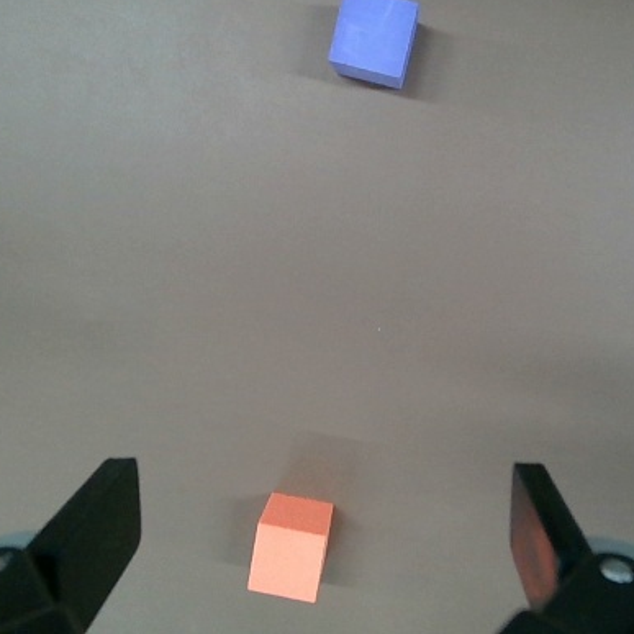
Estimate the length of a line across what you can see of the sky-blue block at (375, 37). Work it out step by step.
Actual size ~ 6.0 cm
Opposite edges: (336, 29), (411, 45)
Size in pixels = sqrt((411 - 336)**2 + (45 - 29)**2) = 77 px
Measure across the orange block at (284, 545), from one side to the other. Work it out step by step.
Actual size ~ 6.1 cm
Opposite edges: (256, 540), (325, 553)
Size in pixels = sqrt((325 - 256)**2 + (553 - 540)**2) = 70 px
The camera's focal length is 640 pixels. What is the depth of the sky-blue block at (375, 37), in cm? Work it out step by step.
Distance from the camera = focal length * actual size / size in pixels = 640 * 6.0 / 77 = 49.9 cm
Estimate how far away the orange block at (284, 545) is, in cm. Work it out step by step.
Distance from the camera = focal length * actual size / size in pixels = 640 * 6.1 / 70 = 55.8 cm
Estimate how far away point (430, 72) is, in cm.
55.7
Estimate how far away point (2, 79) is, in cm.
57.4
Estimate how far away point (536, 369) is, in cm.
57.8
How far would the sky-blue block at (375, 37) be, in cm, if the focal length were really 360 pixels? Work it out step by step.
Distance from the camera = focal length * actual size / size in pixels = 360 * 6.0 / 77 = 28.1 cm
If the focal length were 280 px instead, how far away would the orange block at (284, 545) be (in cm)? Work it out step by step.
Distance from the camera = focal length * actual size / size in pixels = 280 * 6.1 / 70 = 24.4 cm
